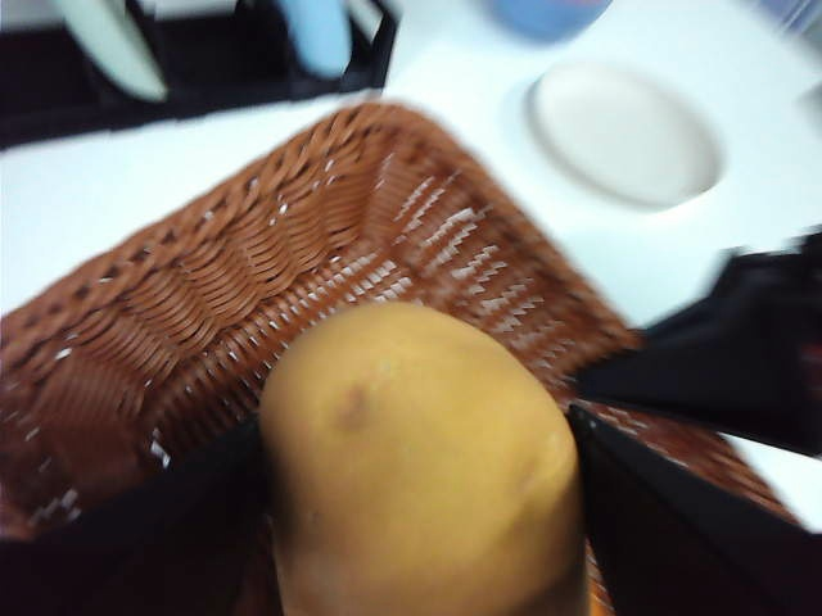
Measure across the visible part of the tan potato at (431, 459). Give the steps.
Physical size ≈ 5.8 cm
Opposite edges: (271, 459), (577, 459)
Size in pixels = 577 - 271 = 306 px
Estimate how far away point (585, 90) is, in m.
0.60
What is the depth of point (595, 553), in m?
0.12
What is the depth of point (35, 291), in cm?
36.4
